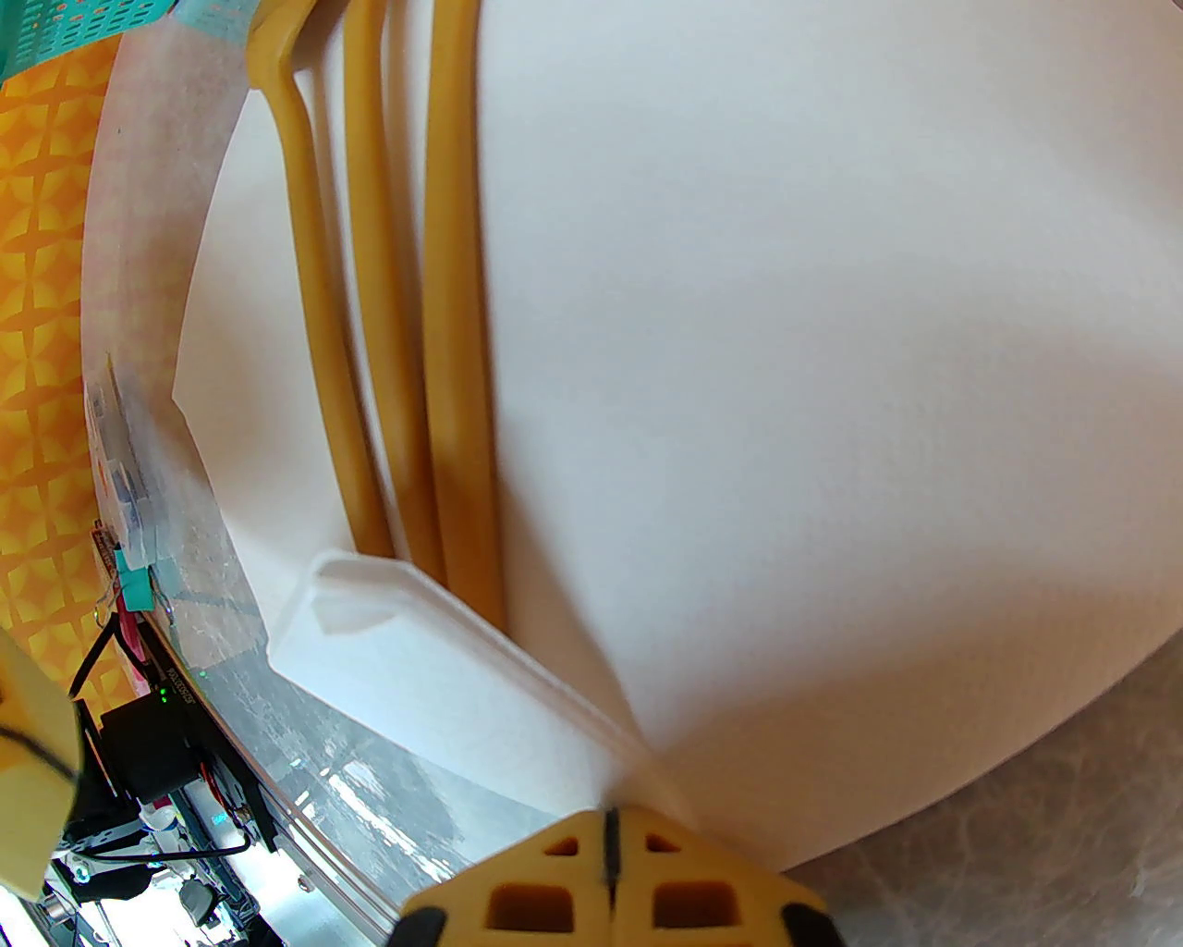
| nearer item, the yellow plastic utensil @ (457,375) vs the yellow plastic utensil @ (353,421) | the yellow plastic utensil @ (457,375) |
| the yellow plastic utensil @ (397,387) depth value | 9 centimeters |
